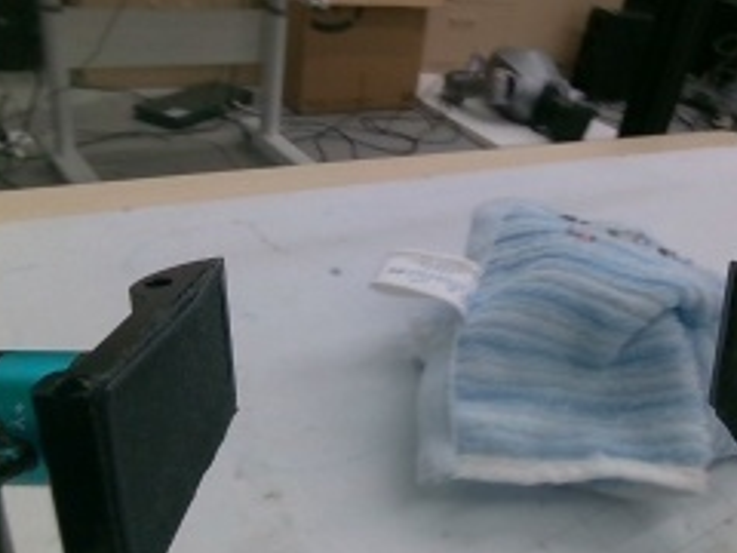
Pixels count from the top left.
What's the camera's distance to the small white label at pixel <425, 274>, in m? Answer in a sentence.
From where the picture was taken, the small white label at pixel <425, 274> is about 0.24 m away.
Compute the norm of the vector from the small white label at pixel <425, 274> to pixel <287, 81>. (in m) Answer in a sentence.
A straight line from the small white label at pixel <425, 274> to pixel <287, 81> would be 2.35 m long.
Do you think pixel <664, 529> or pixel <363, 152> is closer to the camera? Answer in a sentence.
Measured from the camera, the closer of pixel <664, 529> and pixel <363, 152> is pixel <664, 529>.
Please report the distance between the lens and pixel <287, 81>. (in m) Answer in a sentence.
From where the picture was taken, pixel <287, 81> is about 2.46 m away.
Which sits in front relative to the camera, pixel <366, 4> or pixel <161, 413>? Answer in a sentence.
Of pixel <366, 4> and pixel <161, 413>, the camera is closer to pixel <161, 413>.
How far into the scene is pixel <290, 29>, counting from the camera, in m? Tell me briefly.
Measured from the camera, pixel <290, 29> is 2.35 m away.
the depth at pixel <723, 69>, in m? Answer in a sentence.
The estimated depth of pixel <723, 69> from the camera is 3.33 m.
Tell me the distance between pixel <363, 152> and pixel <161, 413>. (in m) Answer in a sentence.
The direct distance between pixel <363, 152> and pixel <161, 413> works out to 2.18 m.
